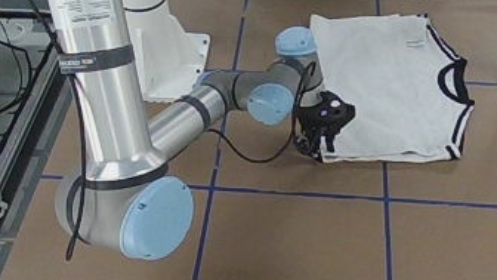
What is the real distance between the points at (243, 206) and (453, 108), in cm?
60.7
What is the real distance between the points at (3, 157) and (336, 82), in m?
1.512
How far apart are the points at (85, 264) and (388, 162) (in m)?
0.718
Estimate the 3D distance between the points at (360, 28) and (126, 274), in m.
0.950
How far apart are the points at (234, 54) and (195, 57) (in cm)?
12.0
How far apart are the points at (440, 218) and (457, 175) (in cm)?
13.5
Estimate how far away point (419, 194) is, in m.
1.251
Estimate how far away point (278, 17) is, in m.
1.619
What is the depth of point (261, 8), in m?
1.645
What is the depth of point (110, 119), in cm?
68.4
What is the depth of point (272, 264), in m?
1.142
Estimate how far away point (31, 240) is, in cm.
117.0
